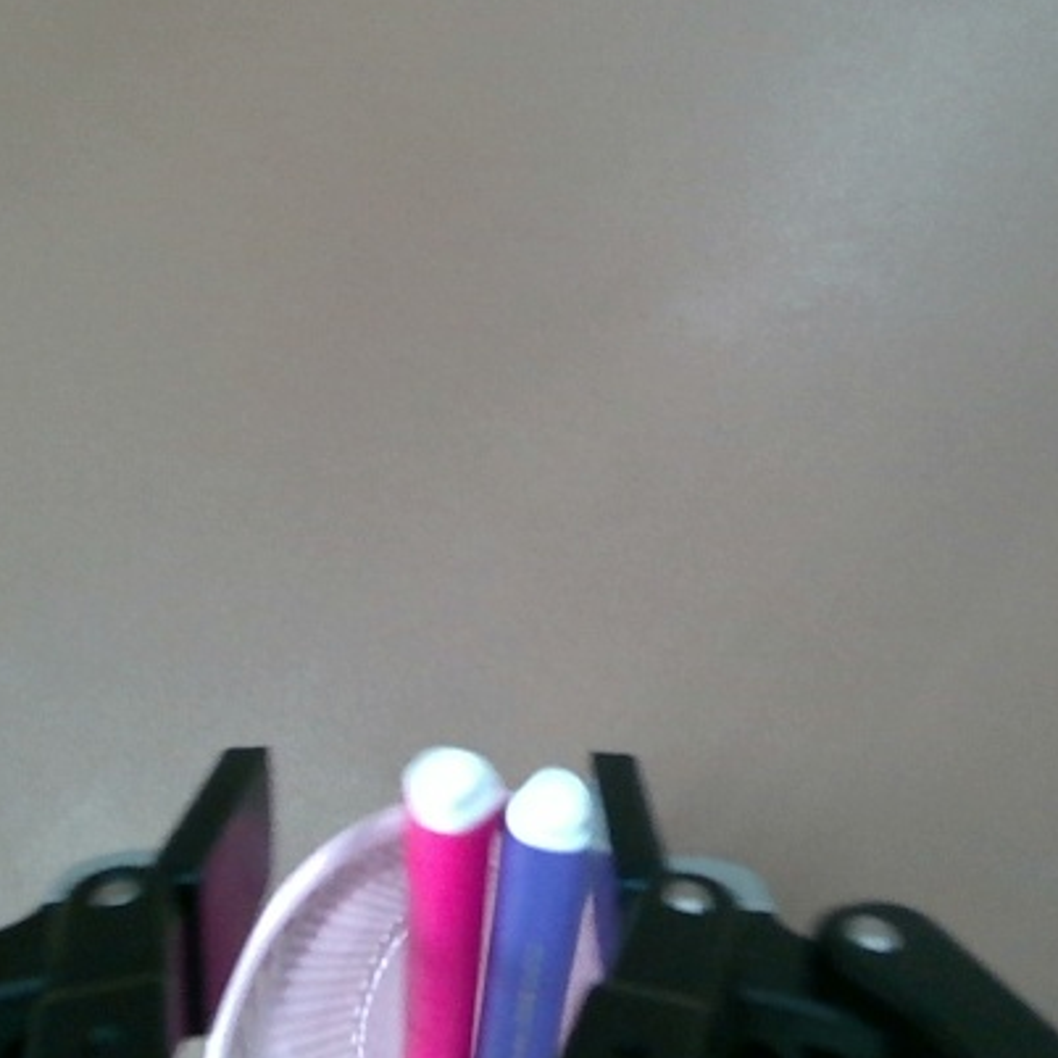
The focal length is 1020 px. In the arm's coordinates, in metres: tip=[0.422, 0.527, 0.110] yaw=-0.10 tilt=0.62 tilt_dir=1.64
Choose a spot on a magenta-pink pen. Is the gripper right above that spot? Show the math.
Magenta-pink pen: pixel (453, 906)
Spot straight below the gripper: (434, 806)
Error right in the image ≈ 0.003 m
Error up in the image ≈ -0.015 m
Image right, in the arm's axes = (cos(yaw), sin(yaw)) = (cos(-0.10), sin(-0.10)) = (0.995, -0.100)
Image up, in the arm's axes = (-sin(yaw), cos(yaw)) = (0.100, 0.995)
Move = error right * image right + error up * image up = 0.003 * (0.995, -0.100) + (-0.015) * (0.100, 0.995) = (0.001, -0.015) m
Goal = tip + move = (0.422, 0.527) + (0.001, -0.015) = (0.423, 0.512) m
Length of the move = sqrt(0.001^2 + (-0.015)^2) = 0.015 m
Lined up (within 0.02 m)? 0.015 < 0.02, so yes
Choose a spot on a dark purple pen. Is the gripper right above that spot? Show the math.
Dark purple pen: pixel (540, 917)
Spot straight below the gripper: (434, 806)
Error right in the image ≈ 0.017 m
Error up in the image ≈ -0.017 m
Image right, in the arm's axes = (cos(yaw), sin(yaw)) = (cos(-0.10), sin(-0.10)) = (0.995, -0.100)
Image up, in the arm's axes = (-sin(yaw), cos(yaw)) = (0.100, 0.995)
Move = error right * image right + error up * image up = 0.017 * (0.995, -0.100) + (-0.017) * (0.100, 0.995) = (0.015, -0.019) m
Goal = tip + move = (0.422, 0.527) + (0.015, -0.019) = (0.437, 0.508) m
Length of the move = sqrt(0.015^2 + (-0.019)^2) = 0.024 m
Lined up (within 0.02 m)? 0.024 >= 0.02, so no
